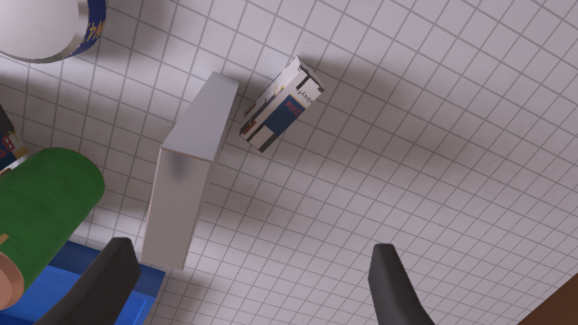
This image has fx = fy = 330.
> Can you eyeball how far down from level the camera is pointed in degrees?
roughly 62 degrees
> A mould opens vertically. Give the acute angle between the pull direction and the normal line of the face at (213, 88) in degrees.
roughly 90 degrees
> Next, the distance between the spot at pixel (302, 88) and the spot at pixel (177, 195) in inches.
roughly 4.6 inches
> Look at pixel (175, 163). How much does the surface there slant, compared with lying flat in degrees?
roughly 0 degrees
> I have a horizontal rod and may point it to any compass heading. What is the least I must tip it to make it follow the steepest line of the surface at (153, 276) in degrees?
roughly 90 degrees
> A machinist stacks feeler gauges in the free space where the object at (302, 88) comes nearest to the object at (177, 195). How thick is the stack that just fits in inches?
roughly 0.4 inches
